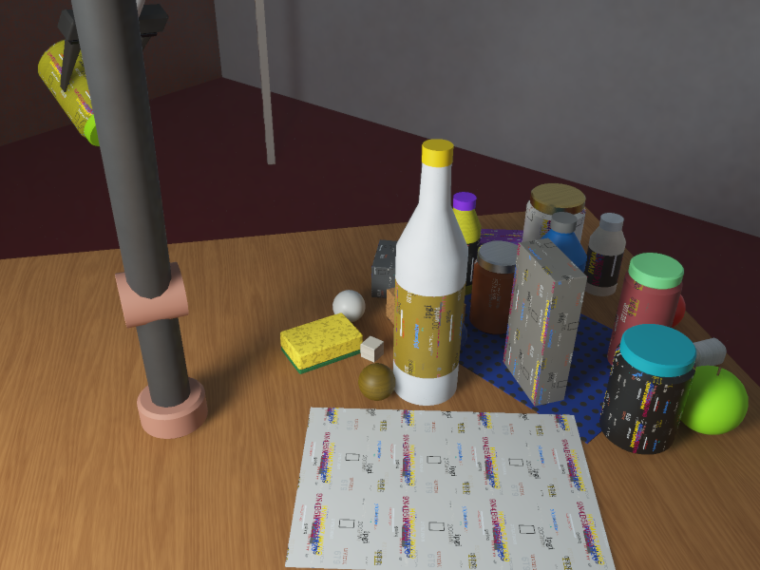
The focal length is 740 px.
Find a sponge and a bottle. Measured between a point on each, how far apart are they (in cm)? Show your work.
Sponge: pixel (321, 343), depth: about 89.9 cm
Bottle: pixel (429, 287), depth: about 76.3 cm
Offset in the image plane: about 13.9 cm
Depth offset = 89.9 - 76.3 = 13.6 cm
Straight-line distance = sqrt(offset in the image plane^2 + depth offset^2) = sqrt(13.9^2 + 13.6^2) = 19.4 cm
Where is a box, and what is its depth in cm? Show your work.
Location: (543, 319)
Opposite edges: (534, 405), (554, 244)
Size in pixels = sqrt((554 - 534)^2 + (405 - 244)^2) = 162 px
True size: about 18.4 cm
Depth = focal length * true size / size in pixels = 740 * 18.4 / 162 = 84.0 cm
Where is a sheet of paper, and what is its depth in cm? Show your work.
Location: (445, 493)
Opposite edges: (298, 487), (595, 496)
Size in pixels = sqrt((595 - 298)^2 + (496 - 487)^2) = 297 px
True size: about 29.6 cm
Depth = focal length * true size / size in pixels = 740 * 29.6 / 297 = 73.8 cm
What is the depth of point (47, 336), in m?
0.952
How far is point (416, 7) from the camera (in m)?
3.596
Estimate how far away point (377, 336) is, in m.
0.959
